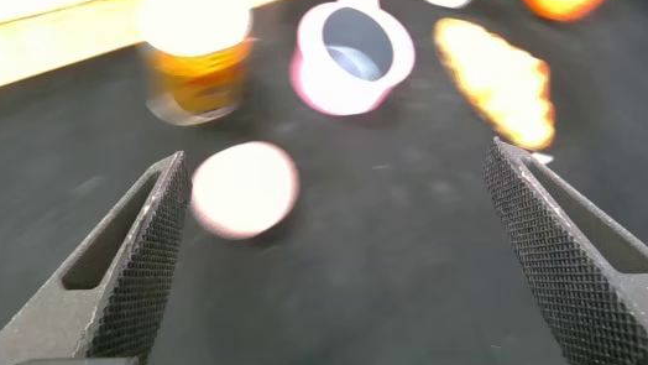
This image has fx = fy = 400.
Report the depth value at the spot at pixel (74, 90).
30.1 centimeters
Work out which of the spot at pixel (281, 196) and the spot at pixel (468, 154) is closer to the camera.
the spot at pixel (281, 196)
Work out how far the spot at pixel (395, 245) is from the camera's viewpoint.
34.0 centimeters
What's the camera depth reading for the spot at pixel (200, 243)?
29.3 centimeters
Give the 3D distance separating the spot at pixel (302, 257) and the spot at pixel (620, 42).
52.2 centimeters
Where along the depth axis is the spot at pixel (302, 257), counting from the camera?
31.3 centimeters
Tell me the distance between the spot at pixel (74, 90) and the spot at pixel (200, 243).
15.7 centimeters
